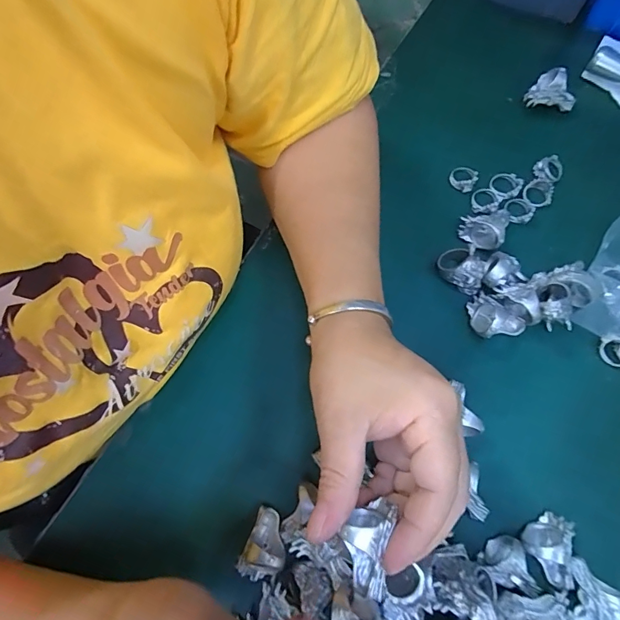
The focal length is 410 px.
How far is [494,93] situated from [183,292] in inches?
13.03

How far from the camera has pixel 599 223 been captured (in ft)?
1.06

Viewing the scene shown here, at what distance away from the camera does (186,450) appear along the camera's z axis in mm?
288

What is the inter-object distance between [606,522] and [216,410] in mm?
269

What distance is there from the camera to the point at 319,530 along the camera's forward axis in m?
0.18

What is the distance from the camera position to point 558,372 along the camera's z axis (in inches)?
11.75

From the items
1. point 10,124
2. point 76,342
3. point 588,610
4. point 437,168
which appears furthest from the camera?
point 437,168

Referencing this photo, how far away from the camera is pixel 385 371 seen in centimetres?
19.5

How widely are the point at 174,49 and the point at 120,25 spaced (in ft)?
0.07

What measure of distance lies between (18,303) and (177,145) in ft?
0.32

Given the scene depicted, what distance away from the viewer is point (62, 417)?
0.707 feet

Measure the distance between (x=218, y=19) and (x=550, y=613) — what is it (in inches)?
13.32

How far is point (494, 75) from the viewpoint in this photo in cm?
37.9

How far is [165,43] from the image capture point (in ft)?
0.49

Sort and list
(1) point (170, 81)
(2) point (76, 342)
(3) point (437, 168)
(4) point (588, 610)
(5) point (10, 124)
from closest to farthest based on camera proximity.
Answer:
(5) point (10, 124) → (1) point (170, 81) → (2) point (76, 342) → (4) point (588, 610) → (3) point (437, 168)

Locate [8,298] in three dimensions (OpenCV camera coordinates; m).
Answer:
(-0.128, -0.005, 0.175)

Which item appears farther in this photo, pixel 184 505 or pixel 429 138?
pixel 429 138

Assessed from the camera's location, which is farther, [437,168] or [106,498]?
[437,168]

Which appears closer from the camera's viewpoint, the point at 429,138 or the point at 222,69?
the point at 222,69

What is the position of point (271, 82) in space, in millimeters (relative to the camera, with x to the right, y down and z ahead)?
(-18, -109, 197)

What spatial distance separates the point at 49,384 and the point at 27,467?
47 millimetres

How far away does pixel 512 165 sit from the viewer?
13.34 inches

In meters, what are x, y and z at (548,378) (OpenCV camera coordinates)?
(0.172, 0.050, 0.298)
